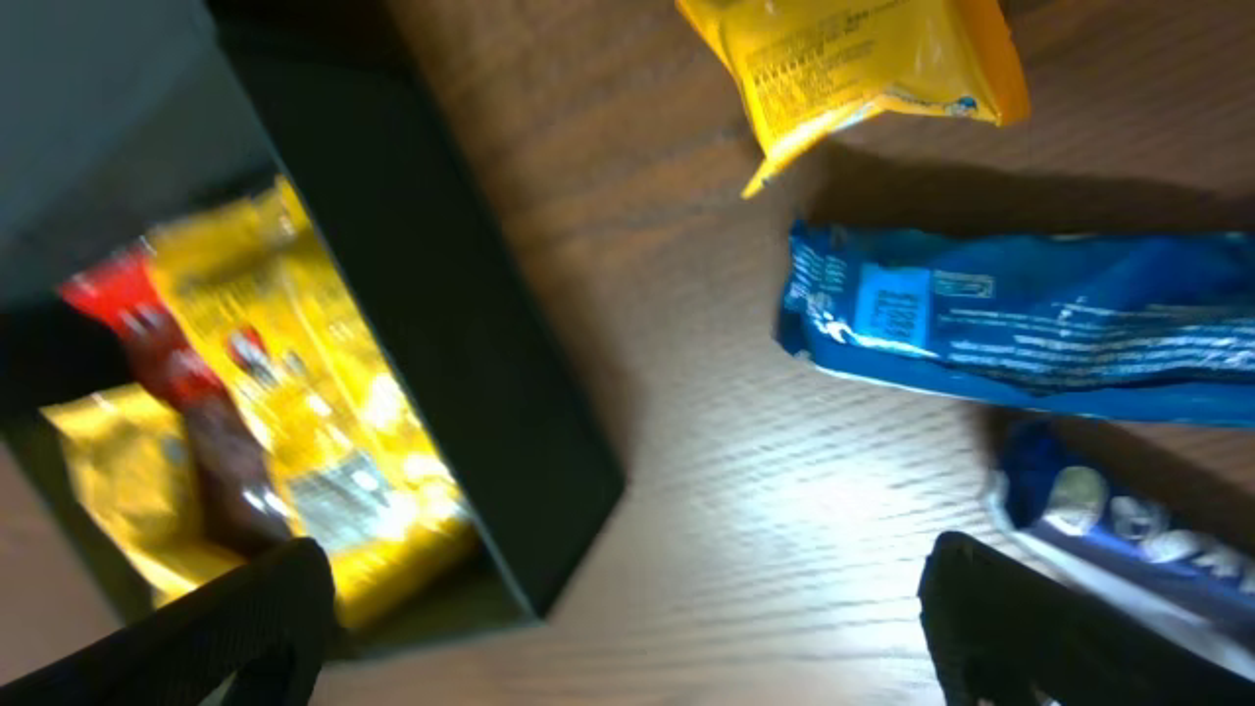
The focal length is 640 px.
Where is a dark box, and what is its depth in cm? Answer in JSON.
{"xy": [177, 99], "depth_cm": 16.9}
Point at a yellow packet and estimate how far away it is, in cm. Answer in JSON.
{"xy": [834, 61], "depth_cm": 15.5}
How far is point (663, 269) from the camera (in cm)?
22.0
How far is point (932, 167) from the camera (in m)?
0.185
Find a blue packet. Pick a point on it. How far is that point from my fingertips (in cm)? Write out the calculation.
Where the fingertips would meet: at (620, 584), depth ≈ 9.5 cm
Blue packet: at (1069, 324), depth ≈ 15.3 cm
Ahead = object depth - fingertip depth = 15.3 - 9.5 = 5.8 cm
Right of the fingertips ≈ 10.9 cm
Down from the fingertips ≈ -4.1 cm
Total distance = sqrt(ahead^2 + right^2 + down^2) = sqrt(5.8^2 + 10.9^2 + (-4.1)^2) = 13.0 cm
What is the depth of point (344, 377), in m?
0.210
